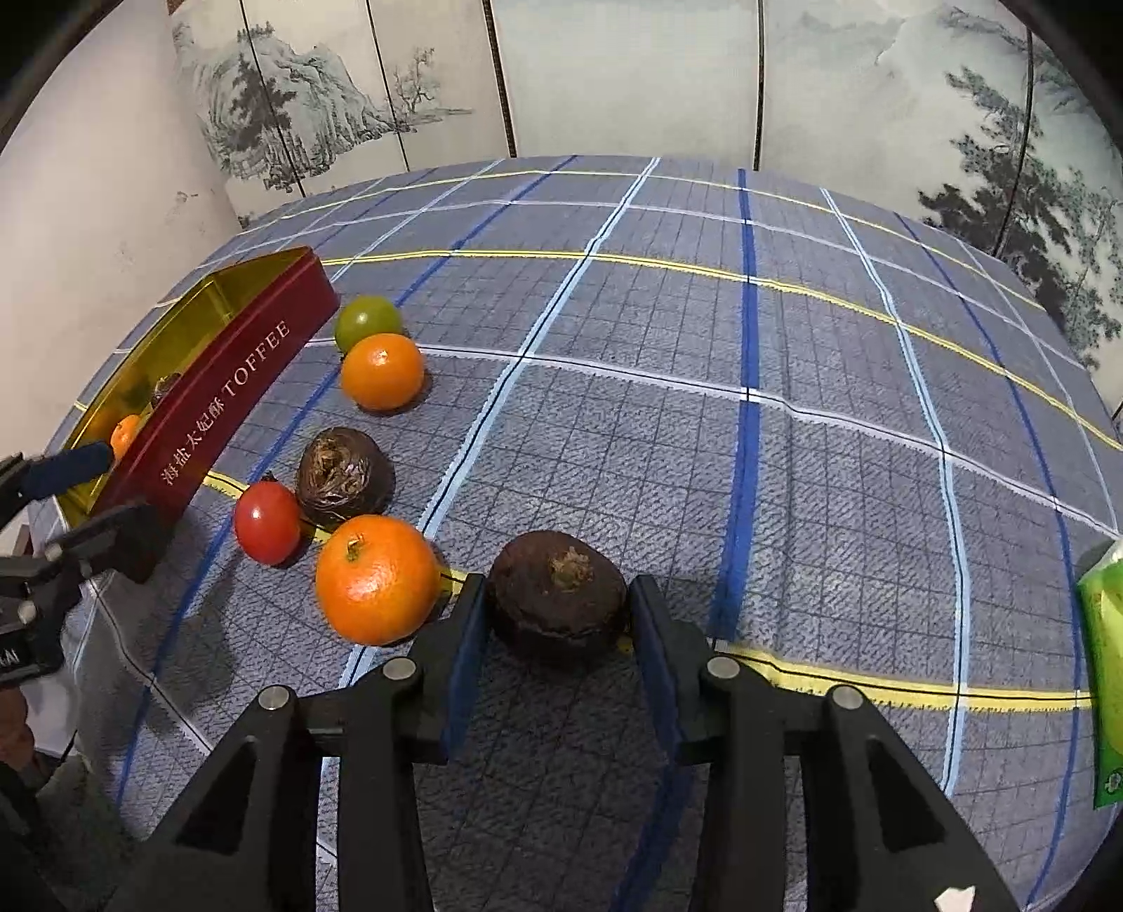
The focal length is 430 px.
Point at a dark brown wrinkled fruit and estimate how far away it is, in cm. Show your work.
Pixel: (555, 593)
Edge pixels: (489, 596), (624, 600)
Span in pixels = sqrt((624 - 489)^2 + (600 - 596)^2) = 135 px
Physical span ≈ 3.4 cm
Distance = focal length * physical span / span in pixels = 430 * 3.4 / 135 = 10.8 cm
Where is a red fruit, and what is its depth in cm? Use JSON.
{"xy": [267, 514], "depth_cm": 13.2}
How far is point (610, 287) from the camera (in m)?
0.229
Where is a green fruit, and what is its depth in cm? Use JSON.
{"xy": [368, 315], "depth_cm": 18.9}
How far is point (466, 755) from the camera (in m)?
0.104
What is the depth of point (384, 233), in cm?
34.0
